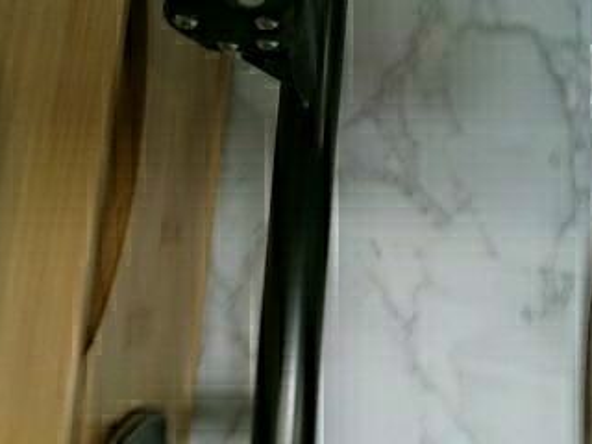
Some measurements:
Depth check: which is nearer the camera, the spot at 359,282 or the spot at 123,63? spot at 123,63
What is the distance between the spot at 13,19 and the spot at 123,63, measured point to point in mm? Number only. 30
Say the depth of the spot at 555,328. Answer in mm. Number only. 261
camera to the spot at 13,19 distance pls
Answer in mm. Number only. 159
